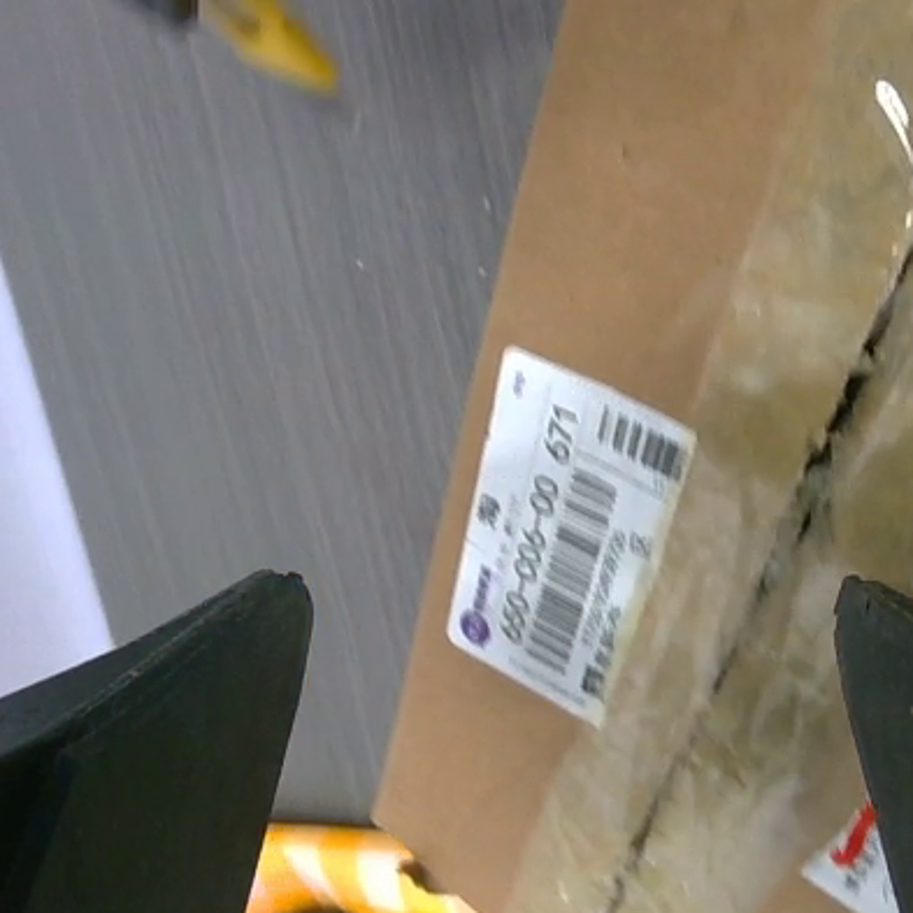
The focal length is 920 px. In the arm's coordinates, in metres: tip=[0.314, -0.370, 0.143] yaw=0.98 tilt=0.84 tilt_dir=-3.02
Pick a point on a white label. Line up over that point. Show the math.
White label: at (581, 472)
Where the gripper would land: (679, 537)
Gap right in the image ≈ -0.022 m
Gap up in the image ≈ 0.010 m
Image right, in the arm's axes = (cos(yaw), sin(yaw)) = (cos(0.98), sin(0.98)) = (0.557, 0.830)
Image up, in the arm's axes = (-sin(yaw), cos(yaw)) = (-0.830, 0.557)
Move = gap right × image right + gap up × image up = -0.022 × (0.557, 0.830) + 0.010 × (-0.830, 0.557) = (-0.021, -0.013) m
Goal = tip + move = (0.314, -0.370) + (-0.021, -0.013) = (0.293, -0.383) m
Distance to move = √((-0.021)² + (-0.013)²) = 0.025 m
Lined up already (within 0.02 m)? 0.025 ≥ 0.02, so no
